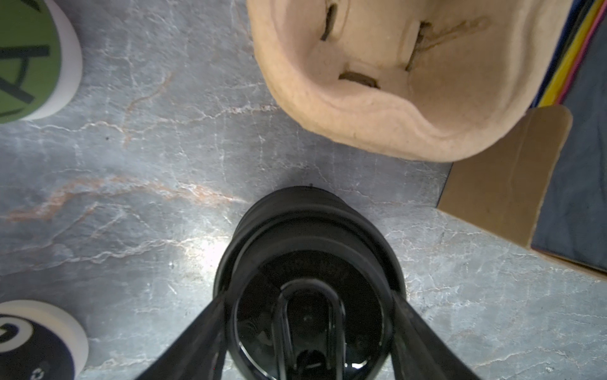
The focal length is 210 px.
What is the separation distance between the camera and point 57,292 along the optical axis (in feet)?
0.403

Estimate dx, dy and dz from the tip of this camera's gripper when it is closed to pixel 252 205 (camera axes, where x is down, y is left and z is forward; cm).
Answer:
(-3.9, 3.3, 3.6)

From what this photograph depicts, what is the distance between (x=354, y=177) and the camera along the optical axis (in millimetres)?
138

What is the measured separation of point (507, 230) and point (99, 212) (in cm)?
21.5

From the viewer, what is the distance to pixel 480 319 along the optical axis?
0.178 metres

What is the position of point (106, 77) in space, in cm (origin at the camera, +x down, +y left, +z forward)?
(-5.1, 10.1, 10.8)

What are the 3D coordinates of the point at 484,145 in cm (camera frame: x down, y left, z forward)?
(-1.4, -6.6, 7.8)

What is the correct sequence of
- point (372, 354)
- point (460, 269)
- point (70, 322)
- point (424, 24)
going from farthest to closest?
1. point (460, 269)
2. point (70, 322)
3. point (424, 24)
4. point (372, 354)

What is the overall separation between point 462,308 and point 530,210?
116 mm

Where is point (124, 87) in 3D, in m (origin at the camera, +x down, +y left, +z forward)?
(-0.047, 0.094, 0.110)

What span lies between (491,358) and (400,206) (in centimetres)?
16.9

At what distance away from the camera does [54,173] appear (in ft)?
0.367

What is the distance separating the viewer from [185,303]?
13.6 cm

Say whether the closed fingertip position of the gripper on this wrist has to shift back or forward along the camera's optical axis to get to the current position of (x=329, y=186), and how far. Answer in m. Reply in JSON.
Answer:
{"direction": "forward", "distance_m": 0.041}

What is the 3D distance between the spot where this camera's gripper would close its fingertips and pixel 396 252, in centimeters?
8.8

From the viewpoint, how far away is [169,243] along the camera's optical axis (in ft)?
0.418

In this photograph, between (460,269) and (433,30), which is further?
(460,269)

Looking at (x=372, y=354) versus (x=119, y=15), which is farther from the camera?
(x=119, y=15)

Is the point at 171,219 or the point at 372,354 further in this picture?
the point at 171,219

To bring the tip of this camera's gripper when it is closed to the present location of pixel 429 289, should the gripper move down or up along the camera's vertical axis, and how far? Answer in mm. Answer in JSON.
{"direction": "down", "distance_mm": 24}

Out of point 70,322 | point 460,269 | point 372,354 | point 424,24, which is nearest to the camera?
point 372,354

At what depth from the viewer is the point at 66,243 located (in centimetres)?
11.9

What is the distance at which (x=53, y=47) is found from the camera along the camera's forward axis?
3.48 inches

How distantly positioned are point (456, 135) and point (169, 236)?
151 mm

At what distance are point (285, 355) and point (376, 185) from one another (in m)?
0.106

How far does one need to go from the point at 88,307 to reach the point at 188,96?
0.132 metres

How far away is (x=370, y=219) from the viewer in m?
0.145
